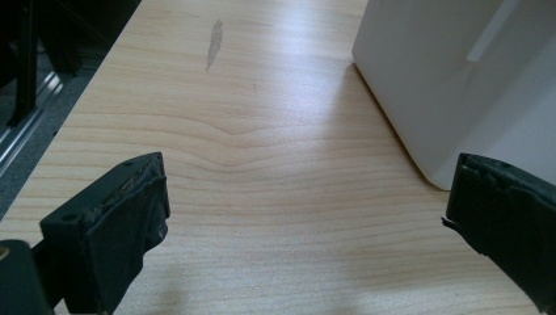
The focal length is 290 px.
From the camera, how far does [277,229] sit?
0.130m

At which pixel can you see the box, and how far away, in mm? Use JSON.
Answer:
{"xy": [459, 84], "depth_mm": 136}

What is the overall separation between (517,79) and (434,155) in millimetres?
54

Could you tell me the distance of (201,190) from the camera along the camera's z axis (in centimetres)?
13.7

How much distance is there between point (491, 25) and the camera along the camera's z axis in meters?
0.118

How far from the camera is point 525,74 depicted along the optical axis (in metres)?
0.108

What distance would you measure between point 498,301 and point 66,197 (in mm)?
195

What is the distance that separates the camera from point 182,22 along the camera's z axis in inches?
9.90

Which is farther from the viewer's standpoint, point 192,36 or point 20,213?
point 192,36

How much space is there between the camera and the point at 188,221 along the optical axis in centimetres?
12.5

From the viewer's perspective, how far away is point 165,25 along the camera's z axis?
243 mm

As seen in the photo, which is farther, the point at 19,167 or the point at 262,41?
the point at 19,167

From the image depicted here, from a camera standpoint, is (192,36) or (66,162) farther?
(192,36)

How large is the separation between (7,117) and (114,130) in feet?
3.606

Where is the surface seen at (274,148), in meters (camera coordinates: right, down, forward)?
(-0.002, -0.005, 0.165)

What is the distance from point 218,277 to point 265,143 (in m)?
0.080

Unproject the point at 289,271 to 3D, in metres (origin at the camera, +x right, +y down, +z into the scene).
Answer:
(0.005, 0.047, 0.118)

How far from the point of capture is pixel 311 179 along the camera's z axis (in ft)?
0.506
